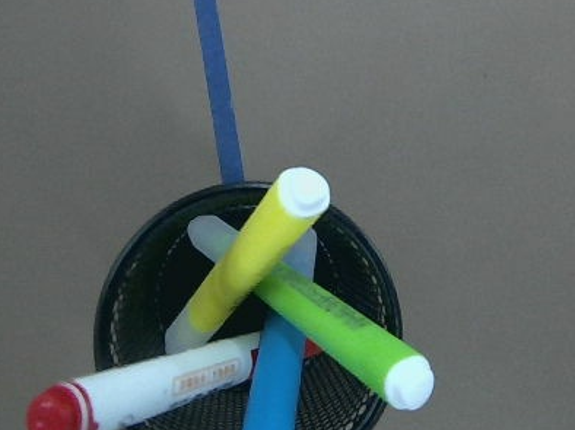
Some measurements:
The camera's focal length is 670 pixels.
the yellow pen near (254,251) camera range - 20.7 cm
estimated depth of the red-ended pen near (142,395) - 19.1 cm
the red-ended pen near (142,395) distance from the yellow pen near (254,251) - 5.2 cm
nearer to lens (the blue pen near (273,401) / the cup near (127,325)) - the blue pen
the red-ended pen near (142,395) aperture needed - 1.6 cm
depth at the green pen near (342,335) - 19.5 cm
